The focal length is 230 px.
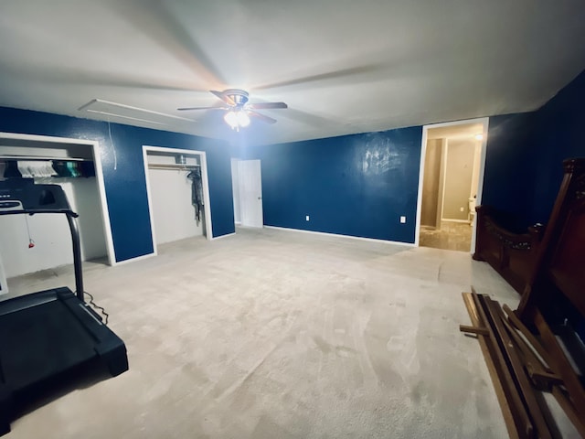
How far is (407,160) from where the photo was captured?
4488mm

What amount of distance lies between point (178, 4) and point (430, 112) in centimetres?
345

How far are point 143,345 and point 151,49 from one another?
2367mm

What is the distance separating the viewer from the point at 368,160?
4.91 meters

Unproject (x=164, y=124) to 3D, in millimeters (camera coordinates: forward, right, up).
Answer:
(4023, -2204, 1635)

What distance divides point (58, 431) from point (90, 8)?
7.86ft

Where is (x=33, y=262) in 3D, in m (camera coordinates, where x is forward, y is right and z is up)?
(3.73, -4.16, -0.68)

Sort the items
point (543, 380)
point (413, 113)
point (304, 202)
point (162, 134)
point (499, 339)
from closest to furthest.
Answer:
point (543, 380)
point (499, 339)
point (413, 113)
point (162, 134)
point (304, 202)

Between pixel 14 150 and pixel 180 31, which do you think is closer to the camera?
pixel 180 31

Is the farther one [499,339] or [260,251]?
[260,251]

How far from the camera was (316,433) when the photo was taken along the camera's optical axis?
1.28 m

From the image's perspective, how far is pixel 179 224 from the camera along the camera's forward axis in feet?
18.0

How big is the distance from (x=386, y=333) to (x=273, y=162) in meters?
5.08

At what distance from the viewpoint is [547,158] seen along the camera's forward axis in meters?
2.97

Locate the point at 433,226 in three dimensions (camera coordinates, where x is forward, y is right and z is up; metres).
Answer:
(6.19, 3.76, -0.18)

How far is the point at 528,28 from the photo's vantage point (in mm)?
1542

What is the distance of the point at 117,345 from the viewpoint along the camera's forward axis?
1.68m

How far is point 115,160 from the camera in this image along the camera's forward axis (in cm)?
386

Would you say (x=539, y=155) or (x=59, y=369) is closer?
(x=59, y=369)

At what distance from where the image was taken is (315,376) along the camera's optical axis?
5.41ft

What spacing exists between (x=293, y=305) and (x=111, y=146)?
3870mm

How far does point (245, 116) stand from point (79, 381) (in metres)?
2.73

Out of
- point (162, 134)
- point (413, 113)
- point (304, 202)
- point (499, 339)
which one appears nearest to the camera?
point (499, 339)
